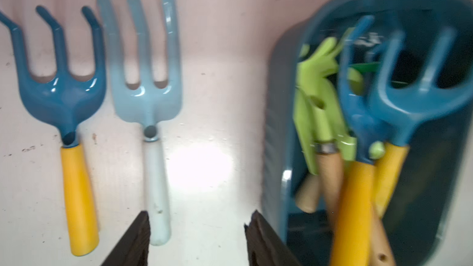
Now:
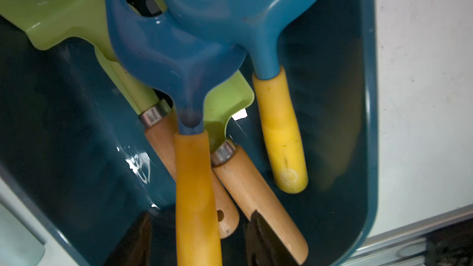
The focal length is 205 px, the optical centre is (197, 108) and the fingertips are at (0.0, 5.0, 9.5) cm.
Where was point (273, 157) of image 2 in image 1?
[374, 194]
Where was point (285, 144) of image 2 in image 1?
[387, 187]
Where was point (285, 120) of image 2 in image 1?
[394, 172]
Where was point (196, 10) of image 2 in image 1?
[390, 103]
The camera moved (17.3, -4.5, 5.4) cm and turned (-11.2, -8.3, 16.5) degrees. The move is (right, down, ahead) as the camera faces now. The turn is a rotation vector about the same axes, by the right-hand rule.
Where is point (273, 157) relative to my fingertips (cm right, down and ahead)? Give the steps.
Match in image 1: (374, 194)
Lens distortion: small
Without the rotation = (374, 194) rotated by (11.2, 8.3, -16.5) degrees = (439, 97)
Shift in x = 439 - 273 = 166 px
Pixels from centre = 439 - 197 = 242 px
Depth = (focal length · move right - pixels from centre · move ahead) / shift = (205 · 17.3 - 242 · 5.4) / 166 = (3546.5 - 1306.8) / 166 = 2239.7 / 166 = 13.5 cm
Right of the camera ≈ 5.0 cm
Down from the camera ≈ 3.0 cm
From the fingertips = (right, down, depth) - fingertips = (5.0, 3.0, 13.5) - (0.0, 5.0, 9.5) = (5.0, -2.0, 4.0) cm
Between the fingers? no
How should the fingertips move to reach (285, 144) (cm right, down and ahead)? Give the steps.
Match in image 1: (387, 187)
Lens distortion: small
Without the rotation = (387, 187) rotated by (11.2, 8.3, -16.5) degrees = (455, 85)
Shift in x = 455 - 285 = 170 px
Pixels from centre = 455 - 197 = 258 px
Depth = (focal length · move right - pixels from centre · move ahead) / shift = (205 · 17.3 - 258 · 5.4) / 170 = (3546.5 - 1393.2) / 170 = 2153.3 / 170 = 12.7 cm
Right of the camera = (x - centre x) · depth / focal length = (285 - 197) · 12.7 / 205 = 5.5 cm
Down from the camera = (y - centre y) · depth / focal length = (144 - 108) · 12.7 / 205 = 2.2 cm
From the fingertips = (right, down, depth) - fingertips = (5.5, 2.2, 12.7) - (0.0, 5.0, 9.5) = (5.5, -2.8, 3.2) cm
Between the fingers? no
